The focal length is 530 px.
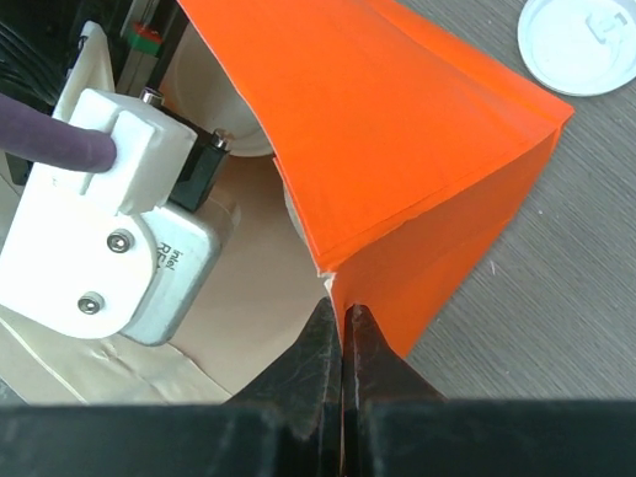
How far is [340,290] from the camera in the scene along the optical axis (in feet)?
0.41

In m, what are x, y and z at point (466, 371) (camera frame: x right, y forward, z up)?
(0.100, 0.348, -0.089)

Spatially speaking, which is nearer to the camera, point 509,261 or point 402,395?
point 402,395

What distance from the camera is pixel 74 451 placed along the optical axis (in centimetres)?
3.3

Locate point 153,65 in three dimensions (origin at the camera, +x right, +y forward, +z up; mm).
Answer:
(-49, 163, 52)

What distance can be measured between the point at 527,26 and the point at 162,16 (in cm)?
29.6

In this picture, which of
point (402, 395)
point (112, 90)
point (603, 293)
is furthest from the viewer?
point (603, 293)

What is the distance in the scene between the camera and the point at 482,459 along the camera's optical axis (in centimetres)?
3.1

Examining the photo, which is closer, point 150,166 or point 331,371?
point 331,371

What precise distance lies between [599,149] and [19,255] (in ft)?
1.17

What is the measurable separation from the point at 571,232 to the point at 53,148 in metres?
0.33

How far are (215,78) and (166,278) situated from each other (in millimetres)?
170

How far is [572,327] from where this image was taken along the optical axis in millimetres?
340

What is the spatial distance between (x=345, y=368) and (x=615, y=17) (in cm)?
37.2

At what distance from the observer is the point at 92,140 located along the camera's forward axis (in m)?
0.11

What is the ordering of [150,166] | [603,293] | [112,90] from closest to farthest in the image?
1. [150,166]
2. [112,90]
3. [603,293]

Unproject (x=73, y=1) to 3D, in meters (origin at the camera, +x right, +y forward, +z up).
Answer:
(-0.070, 0.159, 0.068)

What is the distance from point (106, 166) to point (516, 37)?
1.156 feet

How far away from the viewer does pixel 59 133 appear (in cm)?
10.3

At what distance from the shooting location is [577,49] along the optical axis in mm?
360

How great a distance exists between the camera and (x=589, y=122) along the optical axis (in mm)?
361

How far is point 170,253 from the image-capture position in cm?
12.8

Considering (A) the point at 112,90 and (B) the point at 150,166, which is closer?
(B) the point at 150,166
